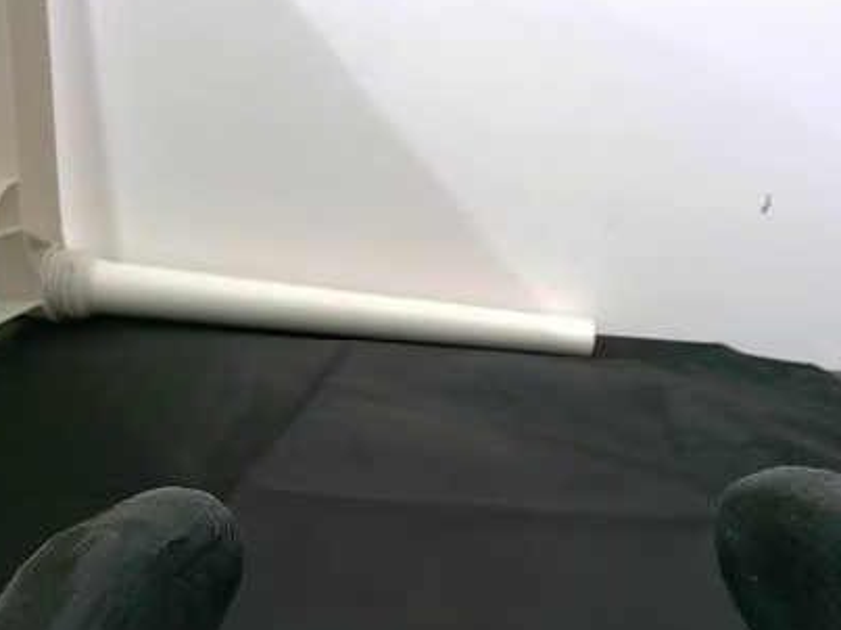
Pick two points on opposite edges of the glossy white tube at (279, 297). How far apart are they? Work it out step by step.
True size: about 38.7 cm
Edges: (43, 280), (590, 321)
Size in the image = sqrt((590 - 43)^2 + (321 - 280)^2) = 549 px
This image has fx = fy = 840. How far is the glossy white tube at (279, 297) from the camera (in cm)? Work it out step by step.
Depth = focal length * true size / size in the image = 840 * 38.7 / 549 = 59.2 cm
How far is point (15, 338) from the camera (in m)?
0.555
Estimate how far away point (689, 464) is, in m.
0.414
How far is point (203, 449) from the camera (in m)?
0.400
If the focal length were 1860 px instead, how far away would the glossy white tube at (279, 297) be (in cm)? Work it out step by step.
Depth = focal length * true size / size in the image = 1860 * 38.7 / 549 = 131.1 cm
